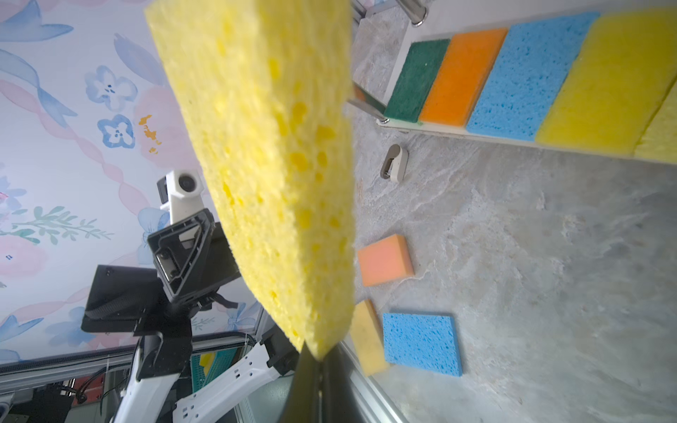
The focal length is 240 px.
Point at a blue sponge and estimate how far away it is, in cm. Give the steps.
Pixel: (541, 46)
Endpoints: (498, 54), (560, 86)
Span in pixels = √((560 - 498)² + (86 - 54)²) = 70 px
Actual span ≈ 8.0 cm
Distance = focal length · actual span / span in pixels = 240 · 8.0 / 70 = 27.4 cm
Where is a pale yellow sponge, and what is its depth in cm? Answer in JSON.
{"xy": [257, 57], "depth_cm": 4.2}
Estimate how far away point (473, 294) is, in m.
0.352
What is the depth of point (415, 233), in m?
0.435
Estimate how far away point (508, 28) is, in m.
0.293
